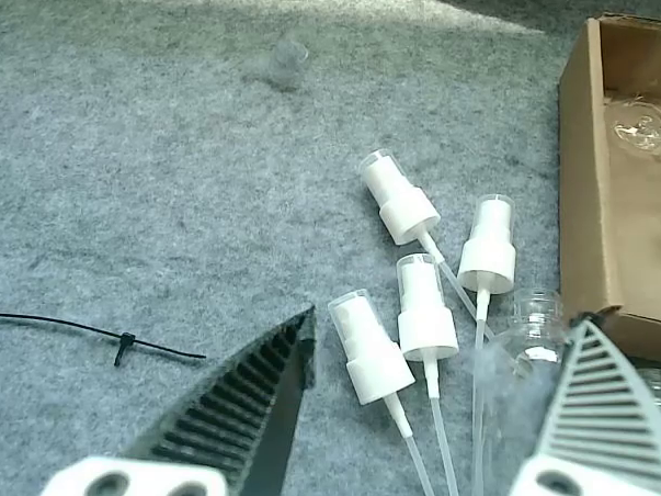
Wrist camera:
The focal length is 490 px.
I need to know which is nearer the camera, the spot at 265,292 or the spot at 543,20.
=> The spot at 265,292, it seems.
I need to know which is nearer the camera, the spot at 304,10 or the spot at 220,357.
=> The spot at 220,357, it seems.
I need to know which is nearer the camera, the spot at 493,486 or the spot at 355,83.
=> The spot at 493,486, it seems.
Does the spot at 535,273 sit beyond the 40 cm mark from the camera? Return a boolean.
=> False
